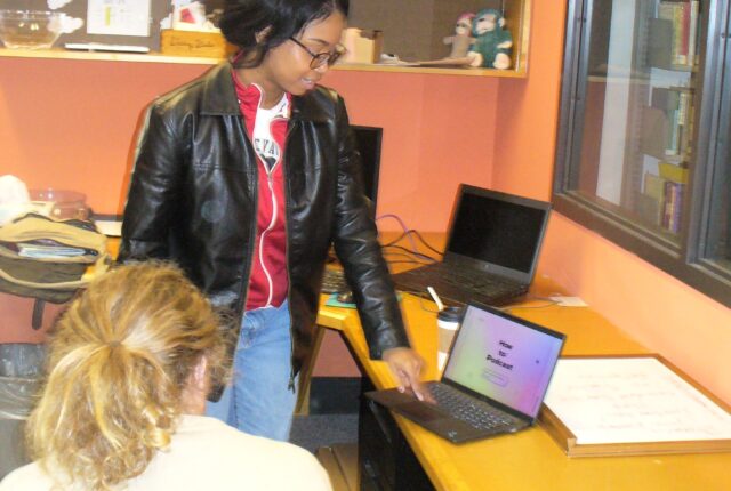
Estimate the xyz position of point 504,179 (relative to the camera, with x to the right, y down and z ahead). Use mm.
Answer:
(462, -219, 3422)

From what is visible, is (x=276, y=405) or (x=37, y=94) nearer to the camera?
(x=276, y=405)

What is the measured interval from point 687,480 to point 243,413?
90 cm

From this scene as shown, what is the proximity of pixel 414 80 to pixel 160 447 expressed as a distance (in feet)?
8.05

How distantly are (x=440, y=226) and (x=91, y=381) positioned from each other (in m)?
2.49

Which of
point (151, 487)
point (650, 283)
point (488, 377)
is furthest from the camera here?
point (650, 283)

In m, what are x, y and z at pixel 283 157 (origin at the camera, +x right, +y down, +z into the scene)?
(-0.16, -0.18, 2.04)

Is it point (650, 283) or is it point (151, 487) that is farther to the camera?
point (650, 283)

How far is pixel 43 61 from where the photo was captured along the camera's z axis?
3.31 meters

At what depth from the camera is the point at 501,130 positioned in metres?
3.46

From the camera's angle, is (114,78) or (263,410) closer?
(263,410)

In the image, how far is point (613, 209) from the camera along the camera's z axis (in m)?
2.71

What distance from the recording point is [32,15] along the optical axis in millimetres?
3088

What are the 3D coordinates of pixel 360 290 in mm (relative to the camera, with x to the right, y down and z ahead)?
(-11, 92, 2105)

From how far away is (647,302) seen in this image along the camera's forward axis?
2.38 meters

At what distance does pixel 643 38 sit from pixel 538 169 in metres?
0.50

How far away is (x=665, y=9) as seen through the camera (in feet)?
9.34

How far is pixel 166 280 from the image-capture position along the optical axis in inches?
52.7

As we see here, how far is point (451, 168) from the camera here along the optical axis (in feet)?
11.7

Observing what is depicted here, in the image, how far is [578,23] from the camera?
2.85 m

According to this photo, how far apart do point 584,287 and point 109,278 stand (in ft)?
5.54

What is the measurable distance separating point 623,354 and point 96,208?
192cm

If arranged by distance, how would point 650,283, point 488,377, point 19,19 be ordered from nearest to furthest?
point 488,377
point 650,283
point 19,19
